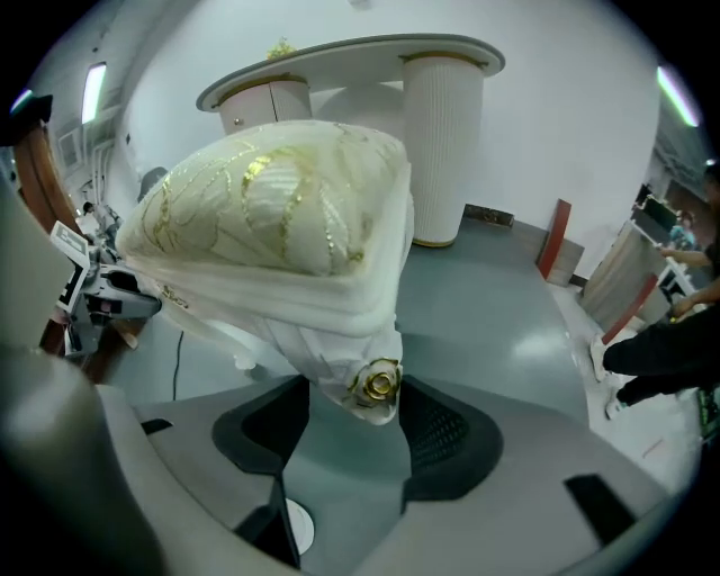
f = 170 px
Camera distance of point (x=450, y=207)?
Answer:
About 56.8 cm from the camera.
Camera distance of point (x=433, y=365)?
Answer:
About 38.7 cm from the camera.
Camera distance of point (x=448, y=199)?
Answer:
About 54.7 cm from the camera.
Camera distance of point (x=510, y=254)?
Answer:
About 66.5 cm from the camera.
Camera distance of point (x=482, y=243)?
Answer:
About 72.2 cm from the camera.
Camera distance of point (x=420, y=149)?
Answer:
About 47.2 cm from the camera.
